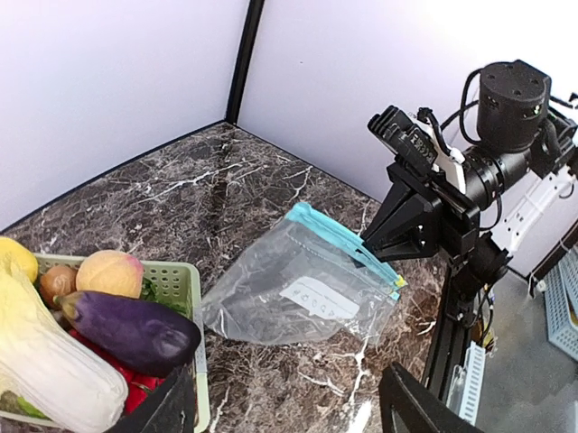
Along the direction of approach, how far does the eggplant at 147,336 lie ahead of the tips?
12 centimetres

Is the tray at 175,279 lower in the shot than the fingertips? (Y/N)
N

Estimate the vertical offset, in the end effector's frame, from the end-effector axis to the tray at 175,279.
Down by 14 centimetres

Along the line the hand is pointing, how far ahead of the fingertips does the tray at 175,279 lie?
26 centimetres

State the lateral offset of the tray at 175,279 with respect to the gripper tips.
Left by 14 centimetres

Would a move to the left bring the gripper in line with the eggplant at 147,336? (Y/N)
Y

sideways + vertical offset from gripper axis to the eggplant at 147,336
Left by 12 centimetres / down by 11 centimetres

